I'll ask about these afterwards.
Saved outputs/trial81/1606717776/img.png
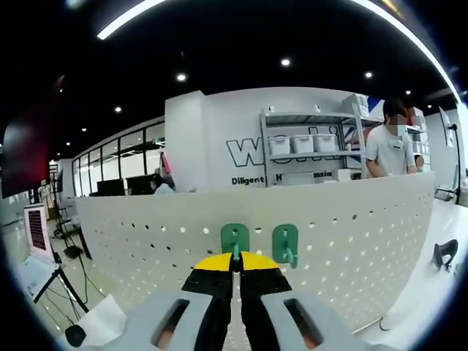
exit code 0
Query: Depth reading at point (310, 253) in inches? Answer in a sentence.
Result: Seen from the camera, point (310, 253) lies at a depth of 5.2 inches.
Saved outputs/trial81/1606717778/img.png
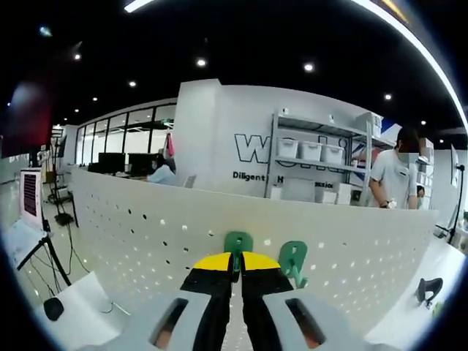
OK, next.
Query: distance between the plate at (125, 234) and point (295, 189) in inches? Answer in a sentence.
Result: The Euclidean distance from the plate at (125, 234) to point (295, 189) measures 82.5 inches.
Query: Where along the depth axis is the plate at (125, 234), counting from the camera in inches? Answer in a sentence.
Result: The plate at (125, 234) appears at a camera distance of 6.1 inches.
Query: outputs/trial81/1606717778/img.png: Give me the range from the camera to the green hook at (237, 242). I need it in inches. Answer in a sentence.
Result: The z-distance from the camera to the green hook at (237, 242) is 5.0 inches.
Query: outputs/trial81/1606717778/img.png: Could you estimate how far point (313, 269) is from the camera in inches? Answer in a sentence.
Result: Measured from the camera, point (313, 269) is 4.8 inches away.
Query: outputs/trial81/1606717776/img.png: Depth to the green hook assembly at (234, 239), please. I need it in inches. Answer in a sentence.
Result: From the look of it, the green hook assembly at (234, 239) is 5.3 inches from the camera.
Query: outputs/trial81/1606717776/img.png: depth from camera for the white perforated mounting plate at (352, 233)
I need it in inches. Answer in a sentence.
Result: From the lens, the white perforated mounting plate at (352, 233) is about 4.9 inches away.
